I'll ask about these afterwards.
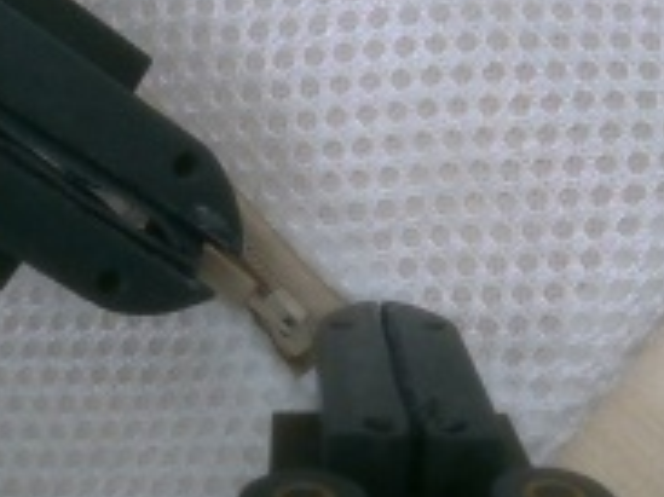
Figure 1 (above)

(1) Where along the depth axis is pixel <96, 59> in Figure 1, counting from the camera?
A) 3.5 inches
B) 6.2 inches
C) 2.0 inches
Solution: A
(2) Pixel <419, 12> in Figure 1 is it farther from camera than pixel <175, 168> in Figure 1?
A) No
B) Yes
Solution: B
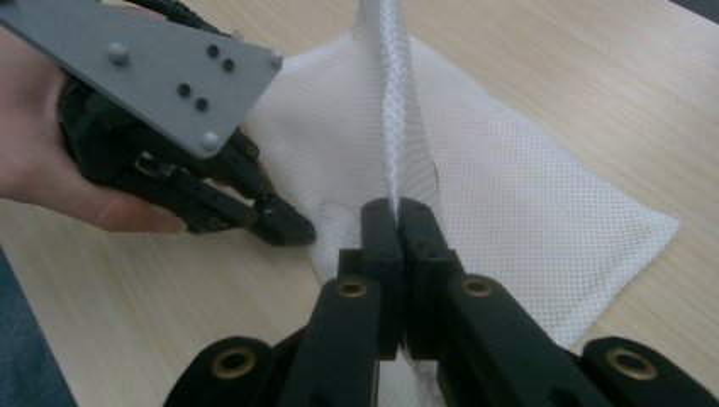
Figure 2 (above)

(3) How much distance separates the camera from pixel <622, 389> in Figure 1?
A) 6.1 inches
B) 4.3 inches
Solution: B
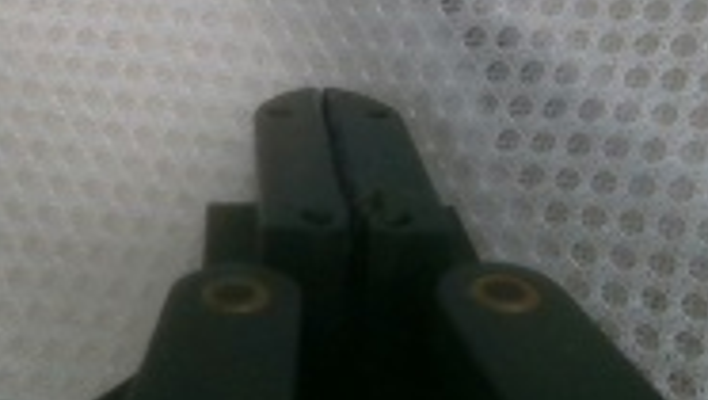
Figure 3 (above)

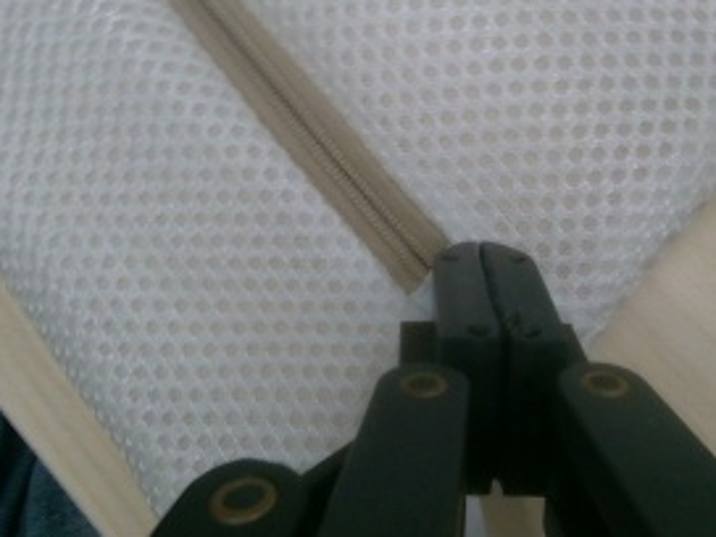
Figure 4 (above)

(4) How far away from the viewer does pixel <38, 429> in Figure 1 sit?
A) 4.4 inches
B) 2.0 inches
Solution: A
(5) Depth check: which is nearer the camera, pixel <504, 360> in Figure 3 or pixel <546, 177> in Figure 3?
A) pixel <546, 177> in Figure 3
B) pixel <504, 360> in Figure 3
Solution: B
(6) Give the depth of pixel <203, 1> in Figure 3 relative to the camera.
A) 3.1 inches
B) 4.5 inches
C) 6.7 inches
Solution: B
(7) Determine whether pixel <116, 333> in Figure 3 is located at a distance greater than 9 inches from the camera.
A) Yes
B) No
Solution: B
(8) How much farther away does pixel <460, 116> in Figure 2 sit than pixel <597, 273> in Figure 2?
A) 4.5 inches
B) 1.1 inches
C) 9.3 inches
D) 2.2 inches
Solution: D
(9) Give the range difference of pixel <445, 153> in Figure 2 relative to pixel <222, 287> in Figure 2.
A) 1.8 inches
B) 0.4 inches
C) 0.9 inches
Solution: A
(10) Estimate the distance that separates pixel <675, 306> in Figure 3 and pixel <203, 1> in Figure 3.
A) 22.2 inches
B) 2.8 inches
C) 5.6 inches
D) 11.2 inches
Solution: B
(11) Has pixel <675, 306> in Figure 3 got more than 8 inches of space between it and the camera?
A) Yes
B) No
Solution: B
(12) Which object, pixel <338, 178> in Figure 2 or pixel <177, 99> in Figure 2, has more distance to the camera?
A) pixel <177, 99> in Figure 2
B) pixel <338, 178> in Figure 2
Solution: B
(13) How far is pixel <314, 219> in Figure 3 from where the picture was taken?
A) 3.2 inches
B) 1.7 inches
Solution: A
